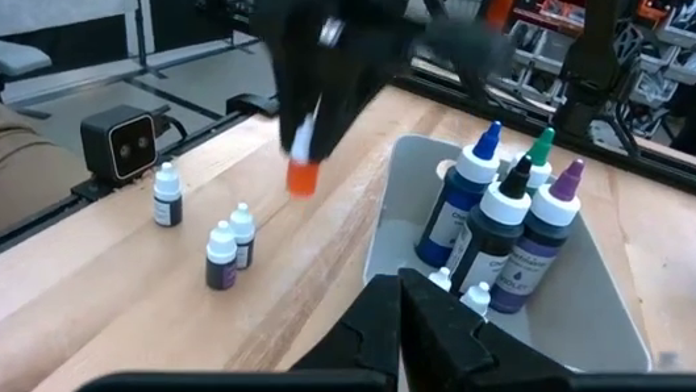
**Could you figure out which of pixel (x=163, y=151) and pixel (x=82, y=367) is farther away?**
Pixel (x=163, y=151) is farther.

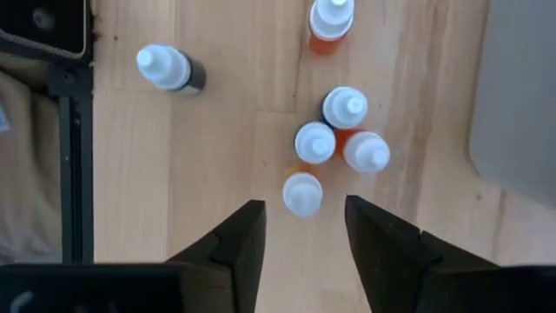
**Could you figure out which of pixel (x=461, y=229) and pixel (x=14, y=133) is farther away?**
Pixel (x=14, y=133) is farther.

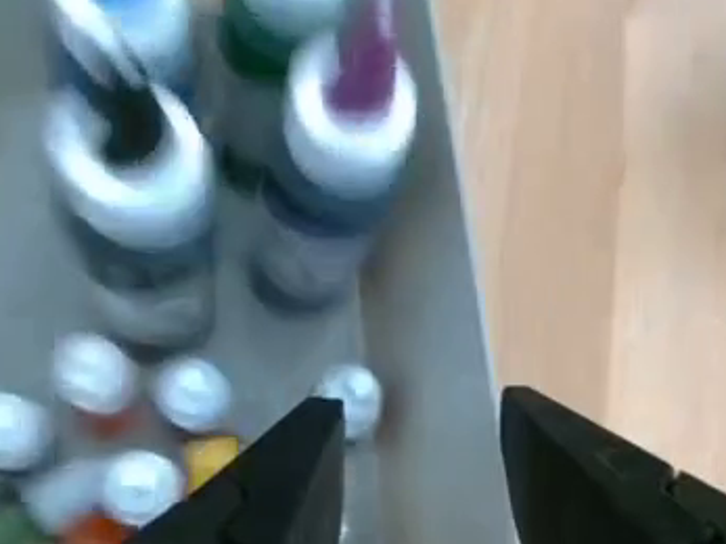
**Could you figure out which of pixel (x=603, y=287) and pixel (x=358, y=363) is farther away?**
Pixel (x=603, y=287) is farther.

